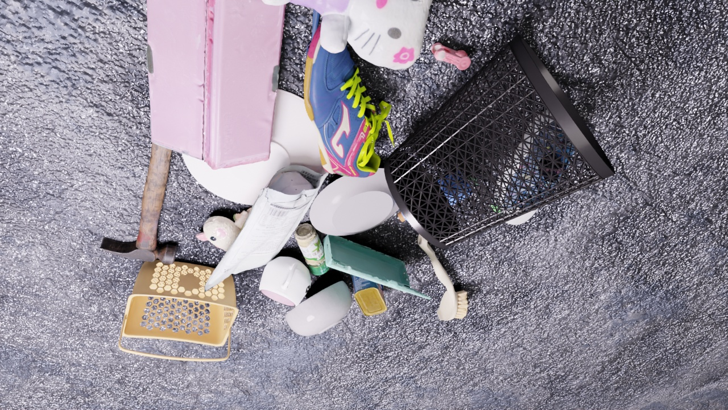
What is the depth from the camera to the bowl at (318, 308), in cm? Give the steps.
Edges: (291, 329), (350, 294)
Physical span across the view ~ 13.4 cm
Span in pixels = sqrt((350 - 291)**2 + (329 - 294)**2) = 69 px
Focal length ~ 520 px
Distance = focal length * physical span / span in pixels = 520 * 13.4 / 69 = 101.0 cm
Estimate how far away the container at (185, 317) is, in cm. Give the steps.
Edges: (124, 313), (238, 312)
Physical span across the view ~ 20.3 cm
Span in pixels = sqrt((238 - 124)**2 + (313 - 312)**2) = 114 px
Distance = focal length * physical span / span in pixels = 520 * 20.3 / 114 = 92.6 cm
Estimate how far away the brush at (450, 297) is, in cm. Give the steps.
Edges: (421, 236), (445, 320)
Physical span across the view ~ 17.8 cm
Span in pixels = sqrt((445 - 421)**2 + (320 - 236)**2) = 87 px
Distance = focal length * physical span / span in pixels = 520 * 17.8 / 87 = 106.4 cm
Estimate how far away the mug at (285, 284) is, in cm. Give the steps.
Edges: (263, 269), (309, 289)
Physical span across the view ~ 8.9 cm
Span in pixels = sqrt((309 - 263)**2 + (289 - 269)**2) = 50 px
Distance = focal length * physical span / span in pixels = 520 * 8.9 / 50 = 92.6 cm
